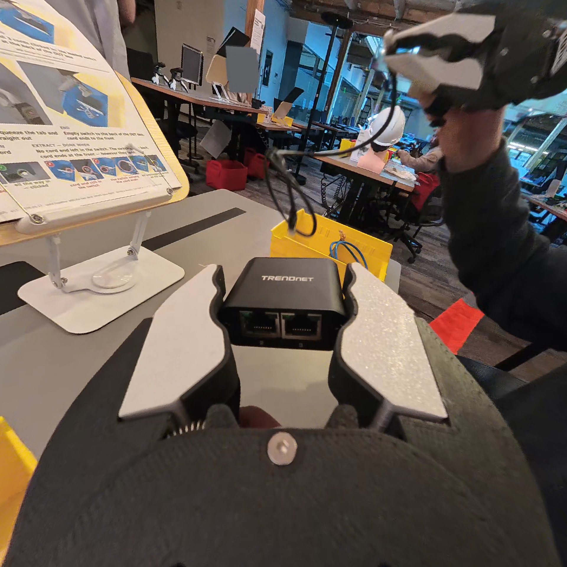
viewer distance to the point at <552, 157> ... 494.9 cm
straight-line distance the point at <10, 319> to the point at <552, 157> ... 802.3 cm
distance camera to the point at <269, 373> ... 38.7 cm
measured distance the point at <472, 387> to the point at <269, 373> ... 35.2 cm
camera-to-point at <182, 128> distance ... 257.5 cm
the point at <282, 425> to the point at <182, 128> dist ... 312.7 cm
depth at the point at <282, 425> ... 33.0 cm
